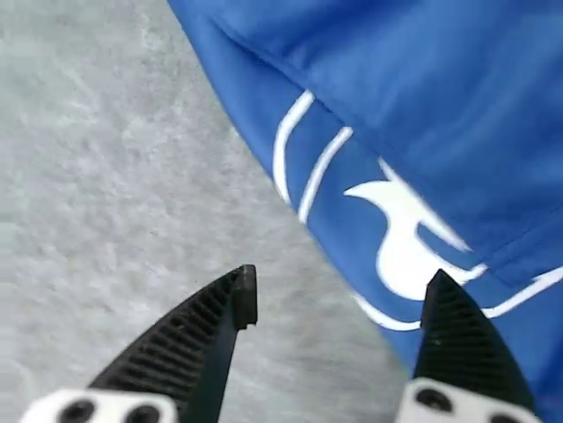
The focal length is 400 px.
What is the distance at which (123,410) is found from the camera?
71 millimetres

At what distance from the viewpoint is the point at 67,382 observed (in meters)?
0.193

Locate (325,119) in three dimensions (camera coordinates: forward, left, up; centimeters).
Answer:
(15.1, -2.0, 3.3)

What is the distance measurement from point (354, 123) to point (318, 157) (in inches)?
0.71

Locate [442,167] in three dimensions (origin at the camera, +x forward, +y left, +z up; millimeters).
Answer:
(153, -65, 15)

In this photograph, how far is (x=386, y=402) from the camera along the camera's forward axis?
191 mm

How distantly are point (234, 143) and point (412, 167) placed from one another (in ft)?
0.227

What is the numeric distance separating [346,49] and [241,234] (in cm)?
8.2

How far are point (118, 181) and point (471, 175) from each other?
138 mm

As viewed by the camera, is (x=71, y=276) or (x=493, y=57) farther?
(x=71, y=276)

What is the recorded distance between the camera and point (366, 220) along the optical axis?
16.2 cm

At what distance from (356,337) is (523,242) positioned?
7.9 cm

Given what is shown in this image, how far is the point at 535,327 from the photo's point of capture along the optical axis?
0.492 ft

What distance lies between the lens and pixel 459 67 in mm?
143

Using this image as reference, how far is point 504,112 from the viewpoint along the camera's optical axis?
14.7 cm

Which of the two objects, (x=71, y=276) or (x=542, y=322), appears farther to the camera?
(x=71, y=276)

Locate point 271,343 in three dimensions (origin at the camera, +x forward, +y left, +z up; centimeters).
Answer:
(18.3, 0.0, -6.2)

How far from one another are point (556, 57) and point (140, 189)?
6.34 inches

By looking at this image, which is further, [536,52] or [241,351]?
[241,351]

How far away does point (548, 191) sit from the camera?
15.1cm

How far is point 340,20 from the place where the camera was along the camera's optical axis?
0.137 metres
